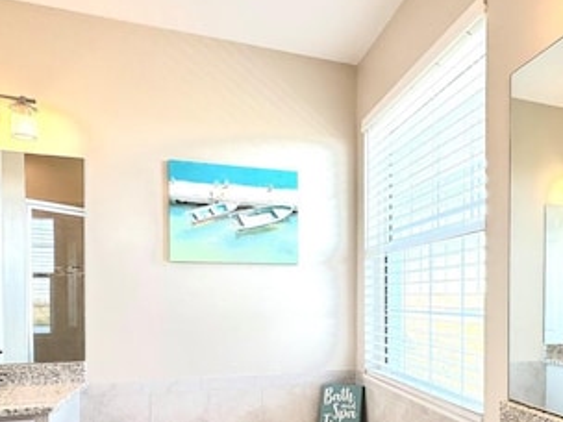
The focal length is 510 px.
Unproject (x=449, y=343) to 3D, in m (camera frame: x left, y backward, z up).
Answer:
(-0.72, -2.02, -0.57)

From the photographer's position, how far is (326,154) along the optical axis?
318 cm

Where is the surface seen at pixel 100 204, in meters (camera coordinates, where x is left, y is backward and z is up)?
(0.89, -2.91, 0.00)

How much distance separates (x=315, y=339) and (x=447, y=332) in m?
1.08

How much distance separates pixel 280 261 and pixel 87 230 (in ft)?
3.25

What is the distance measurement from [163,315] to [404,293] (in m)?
1.30

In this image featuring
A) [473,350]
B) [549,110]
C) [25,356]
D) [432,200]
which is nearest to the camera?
[549,110]

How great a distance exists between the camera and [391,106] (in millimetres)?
2694

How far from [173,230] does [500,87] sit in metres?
1.87

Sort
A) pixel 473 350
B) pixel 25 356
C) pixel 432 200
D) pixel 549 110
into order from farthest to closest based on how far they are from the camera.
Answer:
pixel 25 356
pixel 432 200
pixel 473 350
pixel 549 110

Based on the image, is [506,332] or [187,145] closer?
[506,332]

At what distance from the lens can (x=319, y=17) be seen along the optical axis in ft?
9.28

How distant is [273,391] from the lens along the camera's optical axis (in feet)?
9.41

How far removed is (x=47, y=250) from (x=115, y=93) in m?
0.89

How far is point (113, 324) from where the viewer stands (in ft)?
9.21

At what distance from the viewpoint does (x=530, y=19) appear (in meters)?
1.58

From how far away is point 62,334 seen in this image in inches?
109

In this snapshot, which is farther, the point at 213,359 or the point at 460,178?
the point at 213,359

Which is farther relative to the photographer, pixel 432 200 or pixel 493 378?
pixel 432 200

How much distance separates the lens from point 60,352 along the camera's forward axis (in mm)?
2746

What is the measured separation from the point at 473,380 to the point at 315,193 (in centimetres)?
159

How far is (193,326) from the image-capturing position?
9.43ft

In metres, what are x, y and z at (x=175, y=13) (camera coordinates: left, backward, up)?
(0.49, -2.95, 0.95)
